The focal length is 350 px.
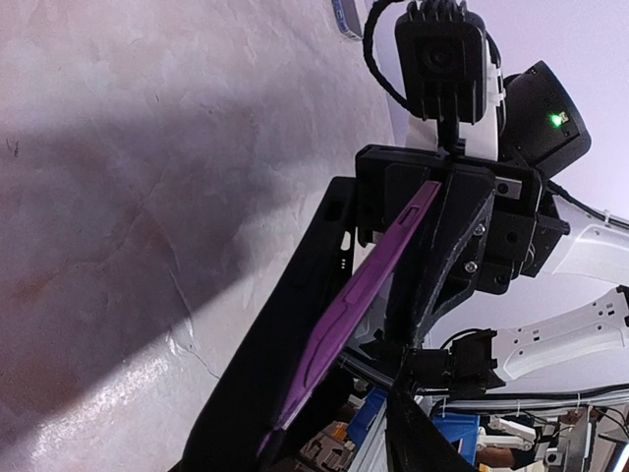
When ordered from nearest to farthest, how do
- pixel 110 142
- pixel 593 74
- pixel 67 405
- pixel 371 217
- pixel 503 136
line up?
pixel 67 405
pixel 110 142
pixel 371 217
pixel 503 136
pixel 593 74

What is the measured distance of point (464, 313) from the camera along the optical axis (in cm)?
66.2

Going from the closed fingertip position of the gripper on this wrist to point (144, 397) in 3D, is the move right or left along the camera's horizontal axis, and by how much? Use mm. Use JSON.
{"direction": "left", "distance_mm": 74}

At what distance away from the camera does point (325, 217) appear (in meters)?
0.114

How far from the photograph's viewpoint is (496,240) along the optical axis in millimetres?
162

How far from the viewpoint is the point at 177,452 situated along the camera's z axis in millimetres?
133

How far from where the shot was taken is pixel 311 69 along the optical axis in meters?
0.295

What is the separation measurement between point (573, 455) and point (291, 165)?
0.873 metres

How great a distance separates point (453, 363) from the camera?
1.507 feet

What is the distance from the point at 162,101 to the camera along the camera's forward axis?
0.146 m

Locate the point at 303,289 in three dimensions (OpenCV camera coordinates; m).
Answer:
(-0.003, 0.012, 0.076)

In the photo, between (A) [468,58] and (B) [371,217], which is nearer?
(A) [468,58]

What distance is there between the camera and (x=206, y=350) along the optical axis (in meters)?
0.162

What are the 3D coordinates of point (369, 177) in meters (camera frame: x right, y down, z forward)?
(0.026, -0.029, 0.169)

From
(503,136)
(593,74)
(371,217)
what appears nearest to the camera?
(371,217)

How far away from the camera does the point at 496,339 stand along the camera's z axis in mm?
445

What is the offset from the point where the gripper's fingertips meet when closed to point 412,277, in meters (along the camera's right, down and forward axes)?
(0.033, -0.036, 0.024)

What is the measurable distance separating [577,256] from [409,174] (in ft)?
0.672

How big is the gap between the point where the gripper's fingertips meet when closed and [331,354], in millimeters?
45

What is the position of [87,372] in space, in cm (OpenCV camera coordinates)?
(-8.5, 5.0, 10.4)

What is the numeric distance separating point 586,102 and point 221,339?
669mm

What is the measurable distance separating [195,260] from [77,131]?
0.082m

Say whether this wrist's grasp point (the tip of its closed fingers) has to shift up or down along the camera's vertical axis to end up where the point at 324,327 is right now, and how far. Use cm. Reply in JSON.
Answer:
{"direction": "up", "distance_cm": 3.3}

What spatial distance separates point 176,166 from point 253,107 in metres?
0.082

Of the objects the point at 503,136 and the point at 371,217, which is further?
the point at 503,136

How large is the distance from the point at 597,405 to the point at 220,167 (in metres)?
0.873
